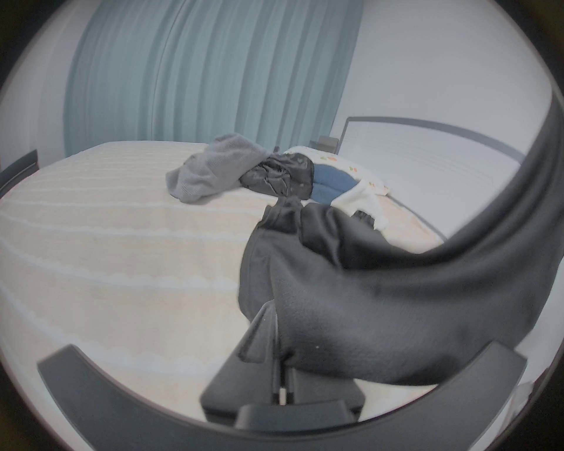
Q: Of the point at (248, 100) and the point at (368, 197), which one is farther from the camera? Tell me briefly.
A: The point at (248, 100).
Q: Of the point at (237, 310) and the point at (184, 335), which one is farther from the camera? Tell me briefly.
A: The point at (237, 310).
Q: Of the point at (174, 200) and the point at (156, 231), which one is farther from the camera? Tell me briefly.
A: The point at (174, 200).
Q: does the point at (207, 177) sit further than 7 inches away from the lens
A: yes
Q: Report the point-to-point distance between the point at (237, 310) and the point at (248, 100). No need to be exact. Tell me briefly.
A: 59 inches or so.
